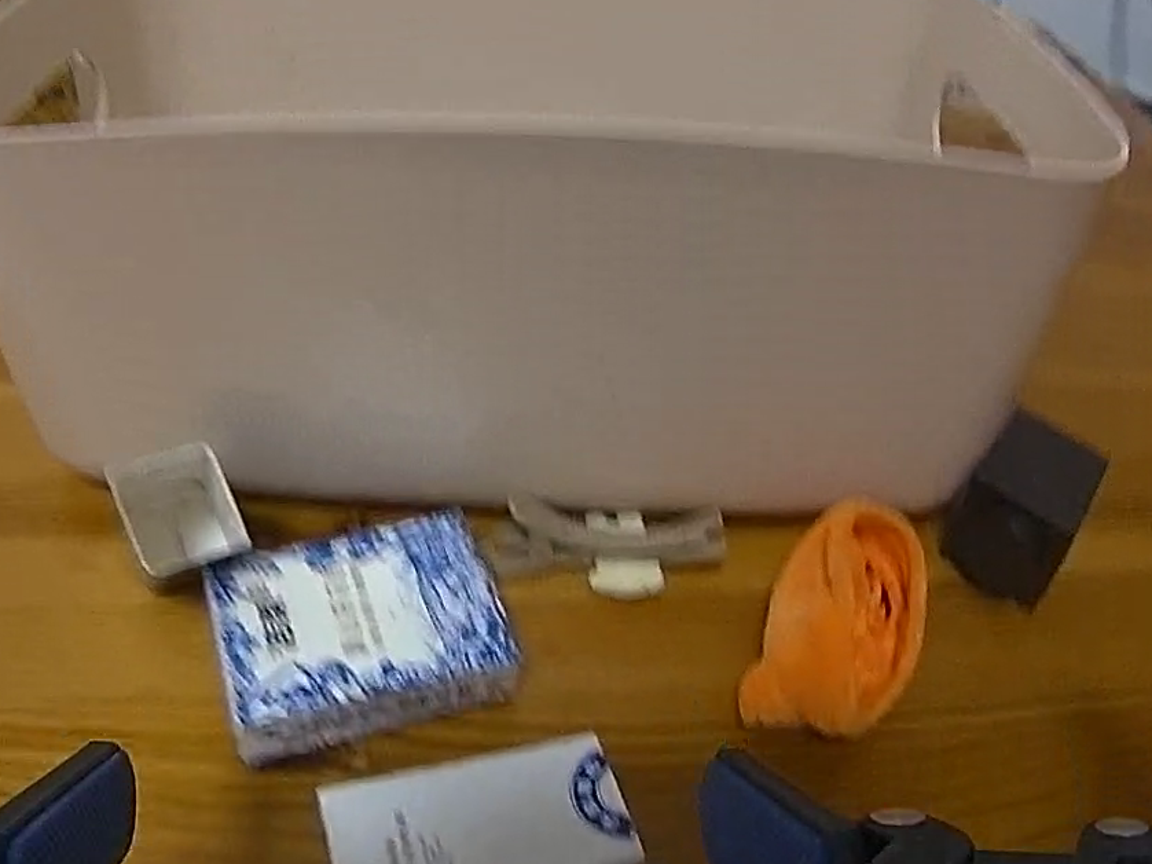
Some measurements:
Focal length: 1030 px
**Question:** For a close-range photo scan at the same distance, which of the beige bin at (x=517, y=264) or the white carton at (x=483, y=856) would take fewer shots to cover completely?
**Answer:** The white carton

**Question:** Dragging the blue-and-white patterned pack to the right in the image: away from the centre or toward the centre?
**Answer:** Toward the centre

**Question:** If the small open white box at (x=180, y=512) must leave the photo by the nearest side, which way does it travel, left or right?
**Answer:** Left

